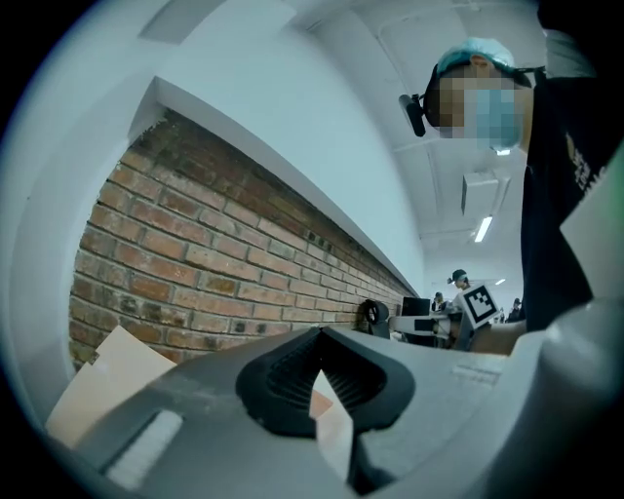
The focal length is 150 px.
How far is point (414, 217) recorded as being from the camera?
2.55 meters

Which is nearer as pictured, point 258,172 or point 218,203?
point 218,203

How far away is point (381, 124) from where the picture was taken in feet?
4.48

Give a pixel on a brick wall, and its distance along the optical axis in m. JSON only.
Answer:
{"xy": [195, 254], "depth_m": 0.337}

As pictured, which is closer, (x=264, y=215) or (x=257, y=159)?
(x=257, y=159)

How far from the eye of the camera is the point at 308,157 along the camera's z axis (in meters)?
0.47

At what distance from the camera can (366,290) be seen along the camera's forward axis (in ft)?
3.46

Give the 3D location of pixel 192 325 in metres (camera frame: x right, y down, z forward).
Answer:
(-0.341, 0.197, 0.310)

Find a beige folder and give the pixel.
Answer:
[103, 385]

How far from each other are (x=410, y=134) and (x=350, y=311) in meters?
2.14

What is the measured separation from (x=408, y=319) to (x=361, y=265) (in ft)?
2.66

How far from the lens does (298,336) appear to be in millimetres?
94

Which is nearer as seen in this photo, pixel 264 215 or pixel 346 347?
pixel 346 347

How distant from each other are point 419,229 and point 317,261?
347.1 centimetres

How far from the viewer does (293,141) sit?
1.380ft

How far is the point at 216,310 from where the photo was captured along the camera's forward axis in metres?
0.37

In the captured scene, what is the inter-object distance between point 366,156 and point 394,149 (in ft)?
4.13

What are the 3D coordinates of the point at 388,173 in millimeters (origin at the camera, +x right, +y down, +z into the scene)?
(707, -786, 1271)

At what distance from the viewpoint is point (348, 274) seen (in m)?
0.89
